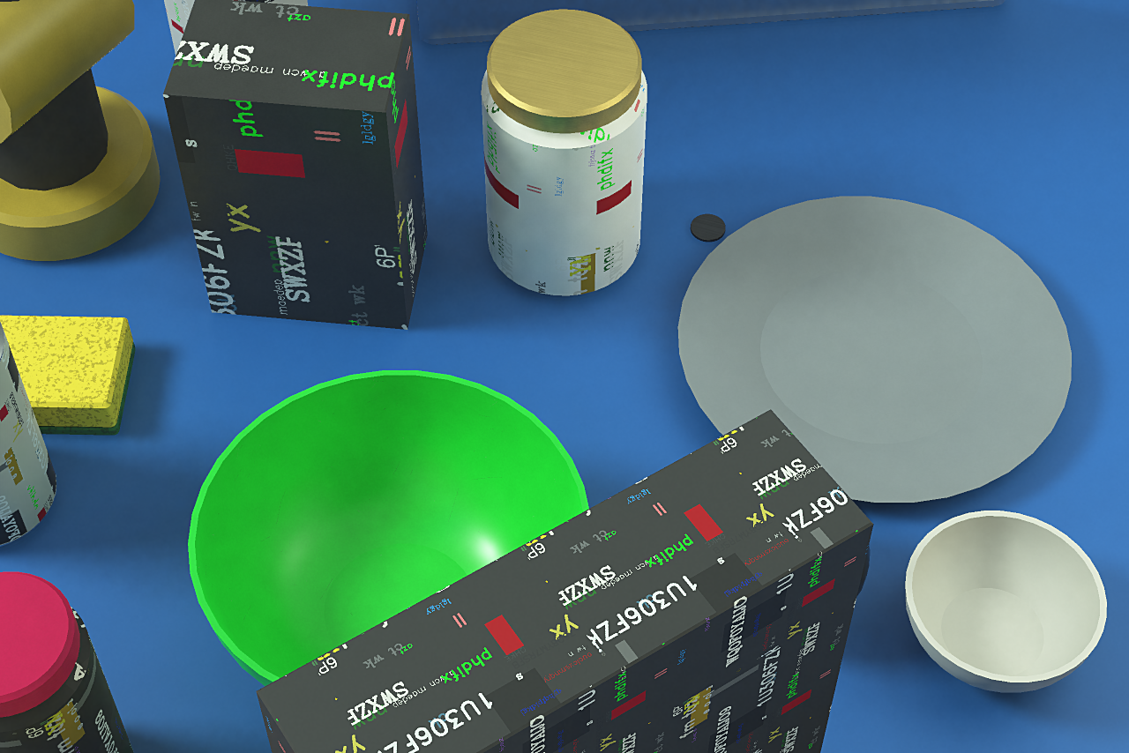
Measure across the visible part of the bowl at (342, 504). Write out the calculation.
Actual size ≈ 17.1 cm
Edge pixels: (194, 586), (522, 407)
Size in pixels = √((522 - 194)² + (586 - 407)²) = 374 px
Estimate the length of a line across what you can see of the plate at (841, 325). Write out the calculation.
Actual size ≈ 20.1 cm
Edge pixels: (706, 258), (1050, 430)
Size in pixels = √((1050 - 706)² + (430 - 258)²) = 385 px
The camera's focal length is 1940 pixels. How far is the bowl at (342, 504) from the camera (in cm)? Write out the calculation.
Distance = focal length · actual size / size in pixels = 1940 · 17.1 / 374 = 88.7 cm
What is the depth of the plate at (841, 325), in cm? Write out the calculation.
Distance = focal length · actual size / size in pixels = 1940 · 20.1 / 385 = 101.3 cm
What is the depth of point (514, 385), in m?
1.00
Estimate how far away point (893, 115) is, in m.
1.12
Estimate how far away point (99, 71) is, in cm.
114.3
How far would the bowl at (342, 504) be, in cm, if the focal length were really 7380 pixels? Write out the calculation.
Distance = focal length · actual size / size in pixels = 7380 · 17.1 / 374 = 337.4 cm
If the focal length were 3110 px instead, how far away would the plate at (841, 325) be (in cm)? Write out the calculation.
Distance = focal length · actual size / size in pixels = 3110 · 20.1 / 385 = 162.4 cm
